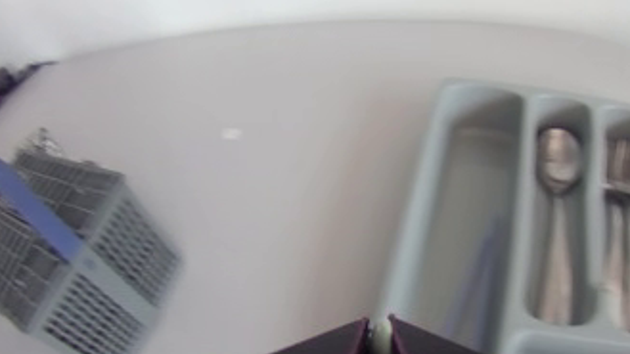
is point (242, 92) nearer to camera compared to point (401, 121)
[A] No
[B] Yes
[A]
is point (12, 127) nearer to camera compared to point (575, 221)
[A] No
[B] Yes
[A]
depth of point (602, 201)
[A] 49.3 cm
[B] 30.9 cm
[B]
How far off is point (401, 121) from point (470, 211)?
[A] 28.2 cm
[B] 3.8 cm
[C] 7.4 cm
[D] 14.4 cm
[D]
Please tell me the depth of point (470, 211) as seen from the camera.
[A] 63.8 cm
[B] 36.4 cm
[B]
Along the viewing direction, how far away is point (437, 266)?
[A] 33.5 cm
[B] 17.9 cm
[A]
